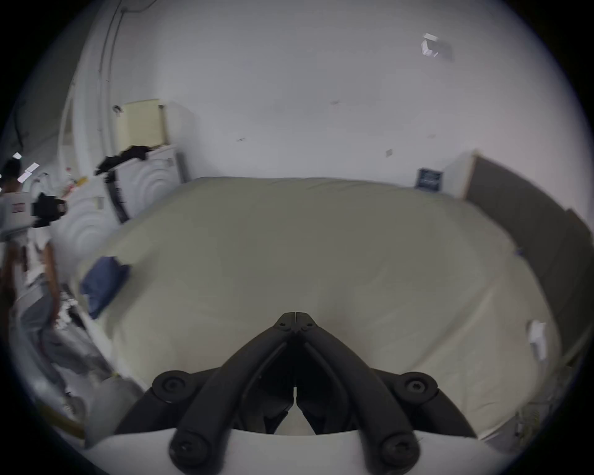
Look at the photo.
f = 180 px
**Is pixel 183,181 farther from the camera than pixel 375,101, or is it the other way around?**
pixel 183,181

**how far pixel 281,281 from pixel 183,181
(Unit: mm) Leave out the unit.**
1545

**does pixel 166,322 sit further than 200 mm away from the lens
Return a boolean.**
true

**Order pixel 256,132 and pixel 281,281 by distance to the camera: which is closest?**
pixel 281,281

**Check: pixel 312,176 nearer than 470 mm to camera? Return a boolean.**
false

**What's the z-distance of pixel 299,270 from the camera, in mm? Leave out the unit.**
405

